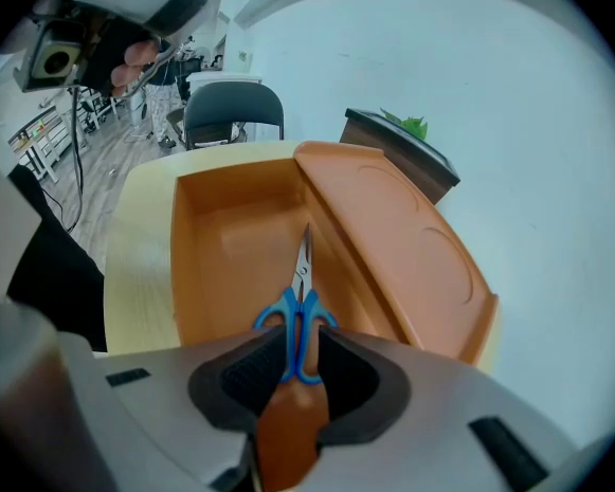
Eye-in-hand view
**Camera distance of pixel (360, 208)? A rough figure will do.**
About 14 centimetres from the camera.

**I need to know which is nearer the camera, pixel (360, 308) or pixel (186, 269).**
Pixel (186, 269) is nearer the lens.

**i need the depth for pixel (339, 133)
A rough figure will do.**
About 58 centimetres.

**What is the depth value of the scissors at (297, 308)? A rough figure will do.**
Maybe 13 centimetres.

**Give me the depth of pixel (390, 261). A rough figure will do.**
Somewhere near 11 centimetres.

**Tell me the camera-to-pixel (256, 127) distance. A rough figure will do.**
Approximately 147 centimetres.

